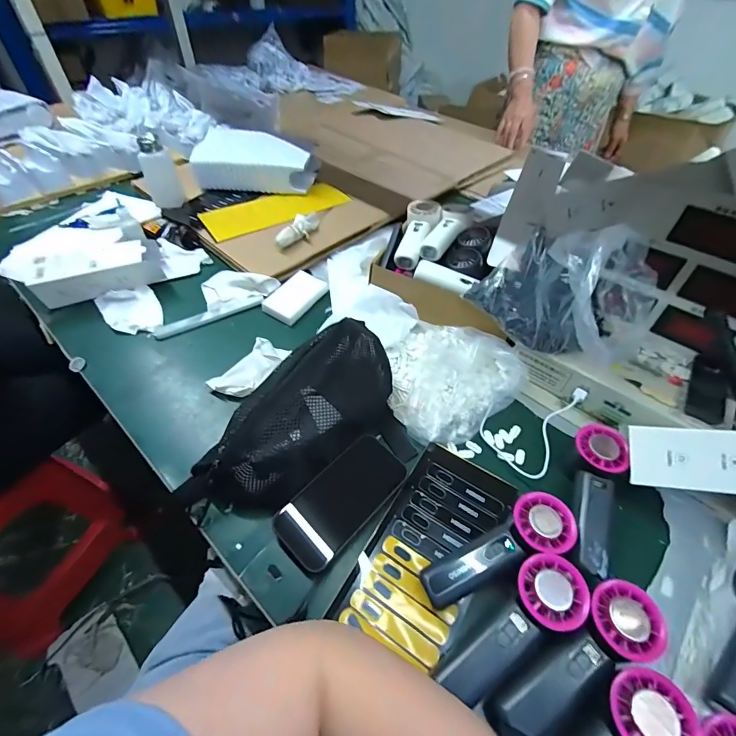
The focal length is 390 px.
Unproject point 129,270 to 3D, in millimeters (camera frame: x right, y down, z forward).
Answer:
(-396, -161, 635)

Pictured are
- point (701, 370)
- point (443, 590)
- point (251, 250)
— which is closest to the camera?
point (443, 590)

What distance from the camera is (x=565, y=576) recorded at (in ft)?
1.141

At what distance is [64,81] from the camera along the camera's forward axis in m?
1.236

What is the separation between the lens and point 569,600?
33.3 centimetres

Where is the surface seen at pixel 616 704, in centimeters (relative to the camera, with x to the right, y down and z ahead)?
(18.7, 25.4, 29.7)

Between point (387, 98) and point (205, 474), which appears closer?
point (205, 474)

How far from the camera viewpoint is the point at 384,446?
0.476 m

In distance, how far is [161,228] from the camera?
0.755m

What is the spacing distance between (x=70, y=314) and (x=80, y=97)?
0.877 m

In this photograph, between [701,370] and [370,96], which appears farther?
[370,96]

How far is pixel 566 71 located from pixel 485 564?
1.301 m

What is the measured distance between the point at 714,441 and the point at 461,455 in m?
0.248

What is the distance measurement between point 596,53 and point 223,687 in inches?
57.66

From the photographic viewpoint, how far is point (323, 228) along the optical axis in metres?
0.752

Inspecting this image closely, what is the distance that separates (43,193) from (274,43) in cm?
97.2

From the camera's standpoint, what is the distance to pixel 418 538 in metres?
0.413

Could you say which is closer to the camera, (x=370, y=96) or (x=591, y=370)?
(x=591, y=370)

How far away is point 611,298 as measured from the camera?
501 mm

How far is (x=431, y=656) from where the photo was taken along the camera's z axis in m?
0.352

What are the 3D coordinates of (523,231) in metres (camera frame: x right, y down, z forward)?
(0.244, -0.215, 0.605)

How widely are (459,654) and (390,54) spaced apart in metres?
2.750

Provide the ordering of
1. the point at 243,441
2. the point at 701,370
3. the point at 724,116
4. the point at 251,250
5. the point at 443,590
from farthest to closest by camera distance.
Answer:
1. the point at 724,116
2. the point at 251,250
3. the point at 701,370
4. the point at 243,441
5. the point at 443,590
